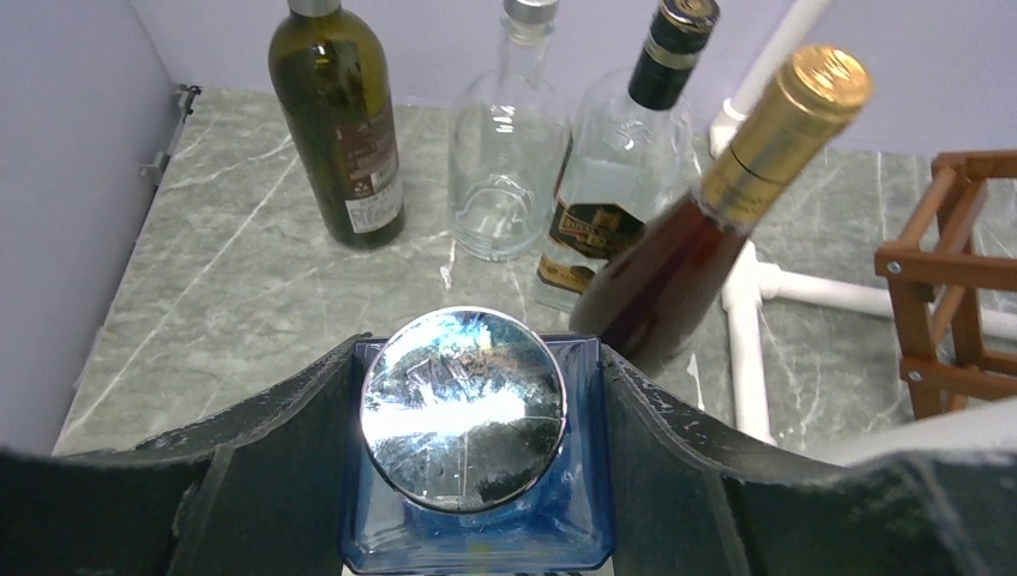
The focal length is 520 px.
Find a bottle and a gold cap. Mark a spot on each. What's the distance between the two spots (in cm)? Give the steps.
Bottle: at (326, 57), depth ~ 30.9 cm
Gold cap: at (817, 93), depth ~ 15.9 cm
Offset in the image plane ~ 21.9 cm
Depth offset = 30.9 - 15.9 = 15.0 cm
Total distance = sqrt(offset in the image plane**2 + depth offset**2) = sqrt(21.9**2 + 15.0**2) = 26.5 cm
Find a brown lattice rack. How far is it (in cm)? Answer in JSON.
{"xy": [937, 276], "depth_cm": 32.8}
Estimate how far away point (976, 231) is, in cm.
57.6
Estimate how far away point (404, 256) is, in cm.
48.4
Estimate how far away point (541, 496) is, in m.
0.116
